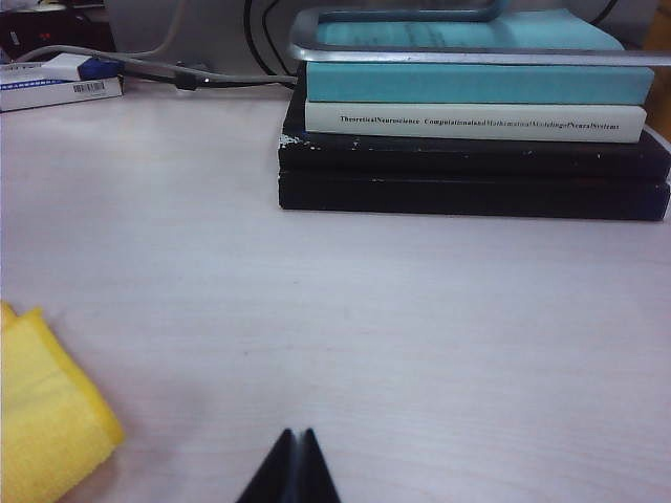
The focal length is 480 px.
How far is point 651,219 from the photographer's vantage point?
1.202ft

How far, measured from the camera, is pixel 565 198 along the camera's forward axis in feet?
1.183

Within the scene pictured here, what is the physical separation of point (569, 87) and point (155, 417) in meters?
0.352

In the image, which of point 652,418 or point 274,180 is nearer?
point 652,418

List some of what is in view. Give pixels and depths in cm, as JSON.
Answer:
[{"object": "rag", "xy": [42, 419], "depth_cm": 18.9}]

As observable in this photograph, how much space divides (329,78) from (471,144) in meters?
0.117

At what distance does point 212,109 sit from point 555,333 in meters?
0.420

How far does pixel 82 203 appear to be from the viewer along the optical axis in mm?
371

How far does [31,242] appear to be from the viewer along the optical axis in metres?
0.332

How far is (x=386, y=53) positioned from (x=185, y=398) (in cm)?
27.0

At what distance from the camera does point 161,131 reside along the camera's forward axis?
48.1 cm

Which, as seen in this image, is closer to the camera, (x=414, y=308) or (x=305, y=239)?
(x=414, y=308)

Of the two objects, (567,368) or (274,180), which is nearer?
(567,368)

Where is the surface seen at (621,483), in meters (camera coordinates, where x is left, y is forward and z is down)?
(-0.120, 0.204, 0.100)

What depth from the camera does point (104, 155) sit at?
0.437 m

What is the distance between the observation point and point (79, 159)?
0.428 m

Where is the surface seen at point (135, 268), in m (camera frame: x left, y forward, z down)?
(0.134, 0.311, 0.012)

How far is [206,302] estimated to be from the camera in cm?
28.8
